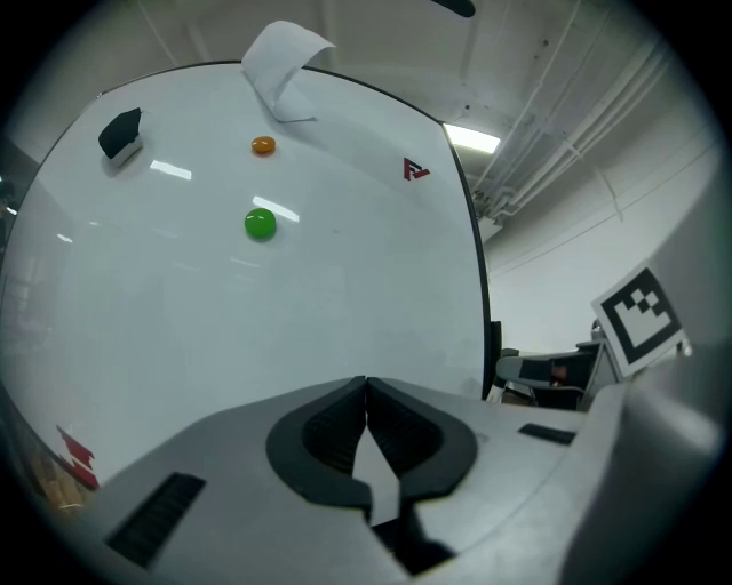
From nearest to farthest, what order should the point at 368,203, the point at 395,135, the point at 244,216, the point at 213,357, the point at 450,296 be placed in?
the point at 213,357 → the point at 244,216 → the point at 368,203 → the point at 450,296 → the point at 395,135

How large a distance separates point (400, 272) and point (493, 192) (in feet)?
11.525

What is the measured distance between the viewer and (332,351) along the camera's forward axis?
16.1cm

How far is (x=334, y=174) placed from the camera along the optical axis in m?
0.197

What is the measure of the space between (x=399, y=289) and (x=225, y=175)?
0.248 metres

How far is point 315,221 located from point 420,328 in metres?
0.177

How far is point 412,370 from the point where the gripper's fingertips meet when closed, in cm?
10.3

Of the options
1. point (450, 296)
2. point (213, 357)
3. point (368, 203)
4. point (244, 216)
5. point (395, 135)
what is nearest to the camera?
point (213, 357)

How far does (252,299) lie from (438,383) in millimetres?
240

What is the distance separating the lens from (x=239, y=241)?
142 mm

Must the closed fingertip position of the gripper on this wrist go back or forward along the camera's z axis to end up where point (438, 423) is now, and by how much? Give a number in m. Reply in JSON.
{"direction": "back", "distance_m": 0.054}

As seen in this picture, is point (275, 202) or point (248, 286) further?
point (275, 202)

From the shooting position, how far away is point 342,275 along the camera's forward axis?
0.587ft

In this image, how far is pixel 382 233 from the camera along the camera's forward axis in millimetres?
209

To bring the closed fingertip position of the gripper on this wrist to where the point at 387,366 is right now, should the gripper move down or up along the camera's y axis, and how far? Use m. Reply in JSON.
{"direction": "down", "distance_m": 0.028}

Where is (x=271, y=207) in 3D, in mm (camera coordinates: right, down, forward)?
(-101, -91, 160)

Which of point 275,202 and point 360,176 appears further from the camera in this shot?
point 360,176

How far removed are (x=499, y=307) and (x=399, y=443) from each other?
13.261ft

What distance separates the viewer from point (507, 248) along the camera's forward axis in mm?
2919

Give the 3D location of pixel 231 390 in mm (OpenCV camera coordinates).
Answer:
(-120, 87, 118)

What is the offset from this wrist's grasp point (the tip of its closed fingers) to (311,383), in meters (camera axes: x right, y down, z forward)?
(-0.060, 0.032, 0.038)

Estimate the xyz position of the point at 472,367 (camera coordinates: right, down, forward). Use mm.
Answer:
(169, 119, 237)

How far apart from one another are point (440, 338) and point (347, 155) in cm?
29.1

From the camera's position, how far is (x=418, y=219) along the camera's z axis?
23.9cm

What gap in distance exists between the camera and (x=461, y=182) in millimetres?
325

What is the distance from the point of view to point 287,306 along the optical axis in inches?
5.99
